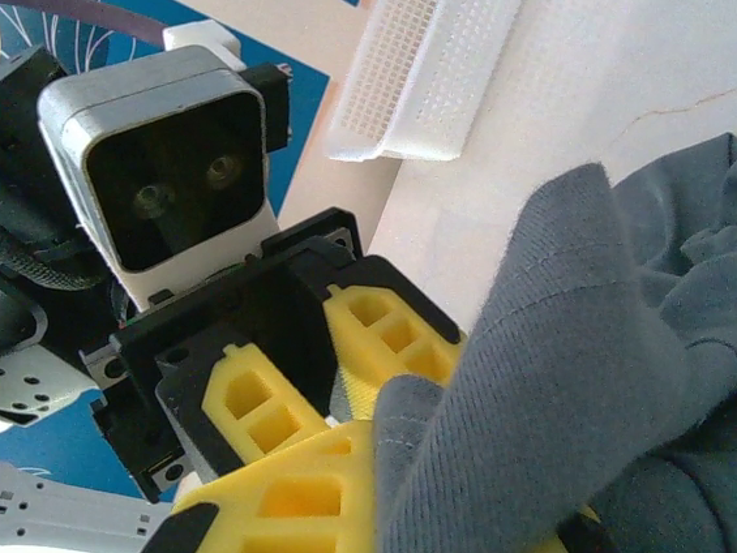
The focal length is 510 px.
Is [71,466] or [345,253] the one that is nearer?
[345,253]

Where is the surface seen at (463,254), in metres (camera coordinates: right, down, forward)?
(0.096, -0.022, 0.515)

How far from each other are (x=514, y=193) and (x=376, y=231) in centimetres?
29.9

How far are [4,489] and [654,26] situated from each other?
604mm

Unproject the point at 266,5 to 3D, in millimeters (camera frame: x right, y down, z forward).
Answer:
(-140, -372, 693)

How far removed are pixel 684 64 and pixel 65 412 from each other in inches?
30.32

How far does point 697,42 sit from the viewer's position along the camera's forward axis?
334mm

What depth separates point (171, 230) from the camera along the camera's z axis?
0.438 feet

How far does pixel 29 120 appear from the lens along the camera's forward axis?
165mm

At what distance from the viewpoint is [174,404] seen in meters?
0.12

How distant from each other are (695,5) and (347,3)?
19.97 inches

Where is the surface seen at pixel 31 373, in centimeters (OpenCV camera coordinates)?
(-14.3, 4.1, 21.8)

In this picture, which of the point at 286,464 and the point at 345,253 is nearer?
the point at 286,464

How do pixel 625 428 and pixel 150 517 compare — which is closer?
pixel 625 428

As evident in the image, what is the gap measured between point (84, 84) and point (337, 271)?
0.08 metres

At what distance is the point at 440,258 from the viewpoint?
554mm

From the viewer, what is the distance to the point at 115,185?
0.373 feet

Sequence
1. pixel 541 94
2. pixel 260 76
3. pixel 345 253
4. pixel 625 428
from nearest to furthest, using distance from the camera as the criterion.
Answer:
pixel 625 428, pixel 260 76, pixel 345 253, pixel 541 94

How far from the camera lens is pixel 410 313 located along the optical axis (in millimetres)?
140

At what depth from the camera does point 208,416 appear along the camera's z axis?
116 mm

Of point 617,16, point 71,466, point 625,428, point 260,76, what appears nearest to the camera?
point 625,428

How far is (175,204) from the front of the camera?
5.06 inches

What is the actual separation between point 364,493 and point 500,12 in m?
0.59
